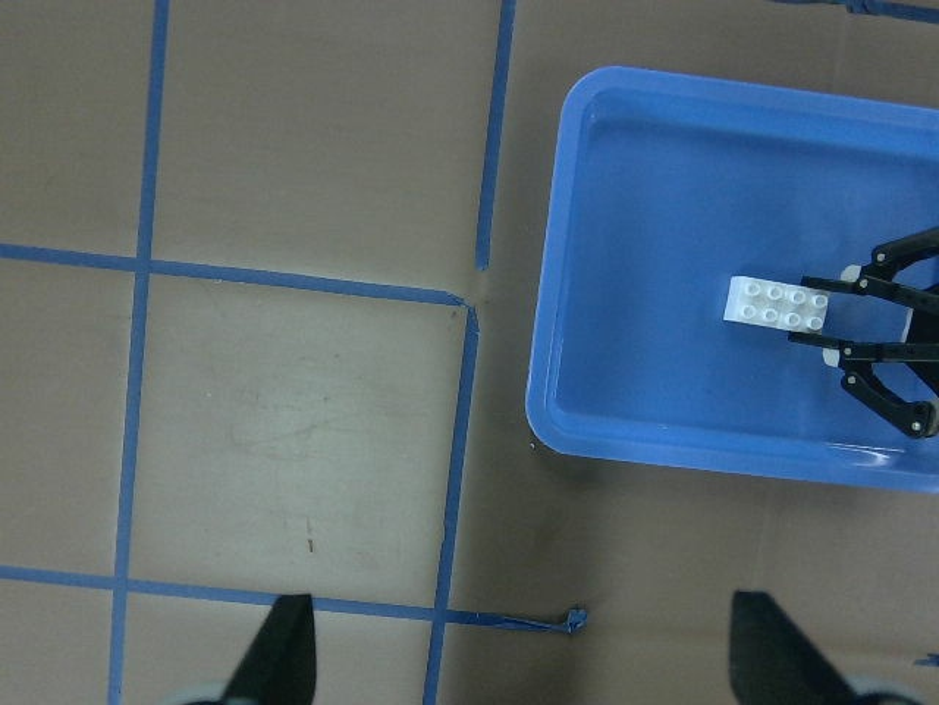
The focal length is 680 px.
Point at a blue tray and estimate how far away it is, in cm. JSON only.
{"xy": [696, 182], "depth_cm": 49.4}
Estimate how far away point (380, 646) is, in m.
0.524
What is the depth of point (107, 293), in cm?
49.7
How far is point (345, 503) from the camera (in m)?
0.513
